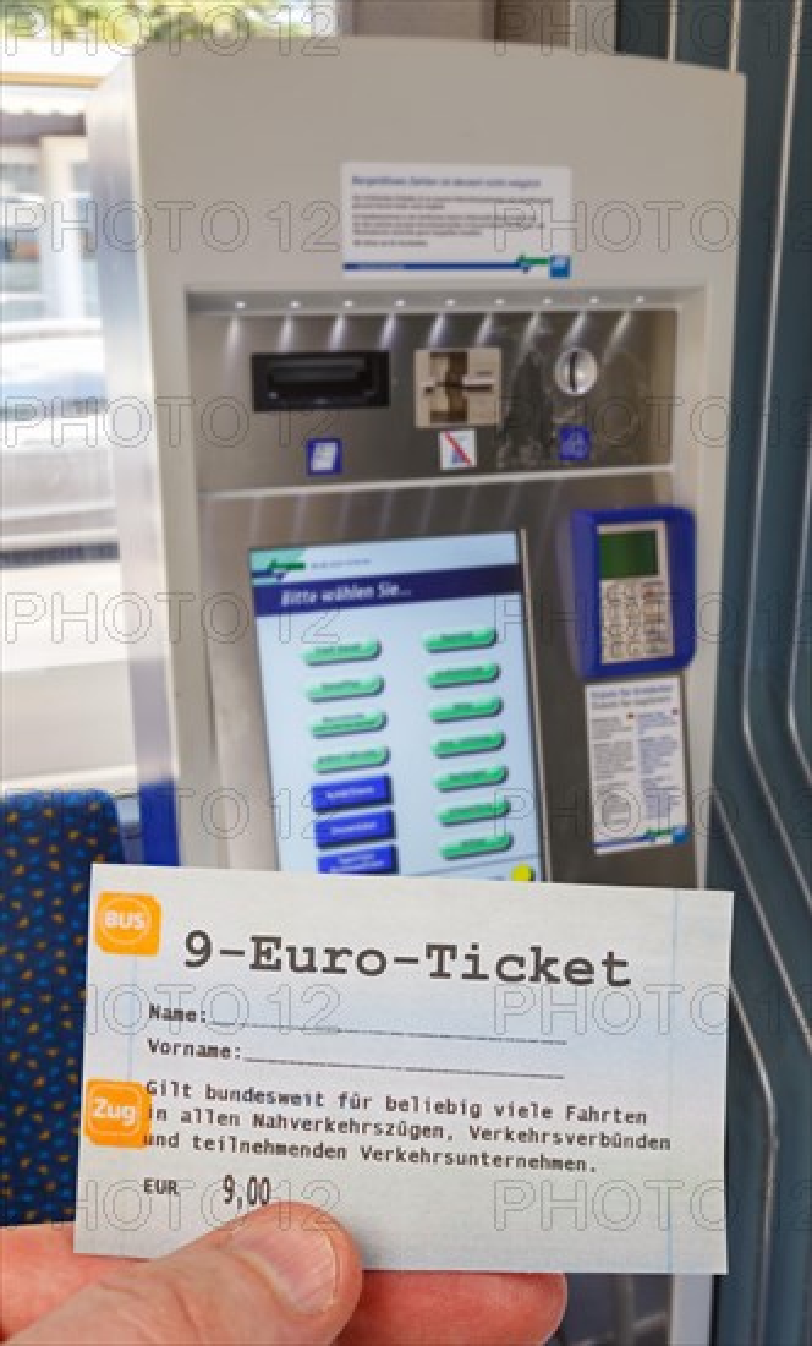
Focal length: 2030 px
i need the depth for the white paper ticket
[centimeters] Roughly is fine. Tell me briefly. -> The white paper ticket lies at roughly 28 centimetres from the camera.
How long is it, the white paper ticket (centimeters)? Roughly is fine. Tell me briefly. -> At full length, the white paper ticket measures close to 9 centimetres.
